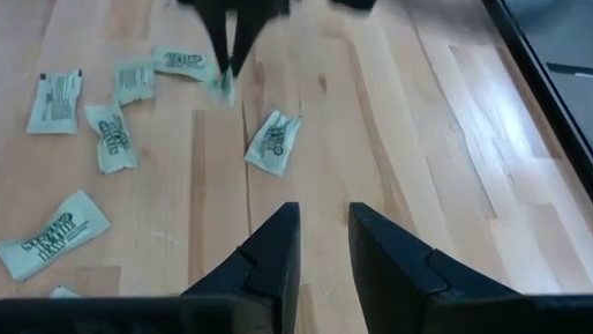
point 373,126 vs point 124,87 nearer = Point 124,87
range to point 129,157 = 11 in
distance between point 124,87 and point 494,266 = 14 in
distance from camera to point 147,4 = 15 in
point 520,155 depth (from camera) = 16 in
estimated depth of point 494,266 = 13 in
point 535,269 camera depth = 13 in
